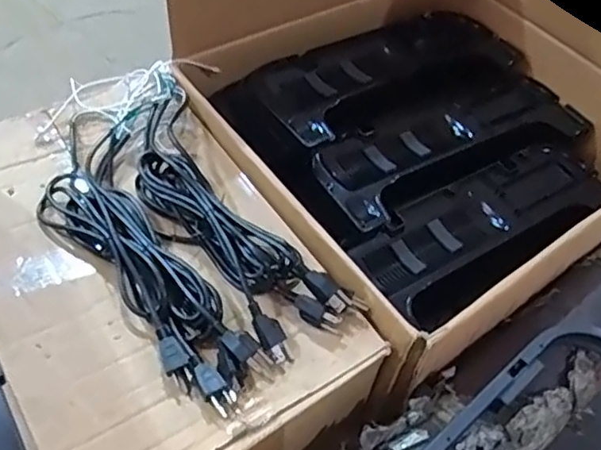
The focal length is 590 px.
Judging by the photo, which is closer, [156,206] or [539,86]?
[156,206]

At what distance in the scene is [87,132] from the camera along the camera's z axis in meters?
0.802

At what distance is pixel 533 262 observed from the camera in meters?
0.688

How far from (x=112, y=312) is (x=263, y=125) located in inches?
12.72

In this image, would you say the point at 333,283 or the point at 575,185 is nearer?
the point at 333,283

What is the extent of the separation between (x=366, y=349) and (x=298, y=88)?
0.404 meters

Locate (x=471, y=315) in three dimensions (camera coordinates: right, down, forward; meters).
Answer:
(0.185, 0.098, 0.640)

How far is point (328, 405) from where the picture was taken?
2.037ft

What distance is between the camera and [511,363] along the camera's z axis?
0.650 m

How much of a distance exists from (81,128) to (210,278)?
298 mm

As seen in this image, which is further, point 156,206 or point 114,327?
point 156,206

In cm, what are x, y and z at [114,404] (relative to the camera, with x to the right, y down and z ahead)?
(-18.0, 17.4, 57.8)

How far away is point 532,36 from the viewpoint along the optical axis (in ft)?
3.317

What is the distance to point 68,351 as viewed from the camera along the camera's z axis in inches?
24.05

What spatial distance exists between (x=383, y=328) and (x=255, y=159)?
0.876 feet

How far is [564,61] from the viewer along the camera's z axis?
0.995m

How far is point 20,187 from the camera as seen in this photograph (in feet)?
2.409

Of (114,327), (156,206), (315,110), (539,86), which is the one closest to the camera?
(114,327)

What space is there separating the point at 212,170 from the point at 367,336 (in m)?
0.305

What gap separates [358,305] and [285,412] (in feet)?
0.466

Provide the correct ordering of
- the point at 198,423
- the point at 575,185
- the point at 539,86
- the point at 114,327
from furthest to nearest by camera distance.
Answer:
1. the point at 539,86
2. the point at 575,185
3. the point at 114,327
4. the point at 198,423

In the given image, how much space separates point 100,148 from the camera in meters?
0.771

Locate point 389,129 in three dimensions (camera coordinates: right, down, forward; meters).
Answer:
(0.135, -0.145, 0.897)
